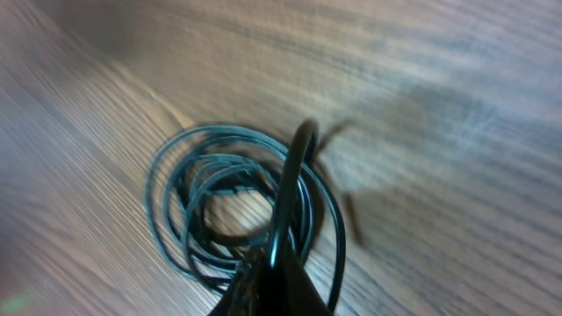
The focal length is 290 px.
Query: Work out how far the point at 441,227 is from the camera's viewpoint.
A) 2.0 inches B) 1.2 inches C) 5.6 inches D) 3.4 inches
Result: C
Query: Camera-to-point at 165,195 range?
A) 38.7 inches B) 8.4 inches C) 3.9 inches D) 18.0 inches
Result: B
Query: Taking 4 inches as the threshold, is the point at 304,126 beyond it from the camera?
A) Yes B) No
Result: A
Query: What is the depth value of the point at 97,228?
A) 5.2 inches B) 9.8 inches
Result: B
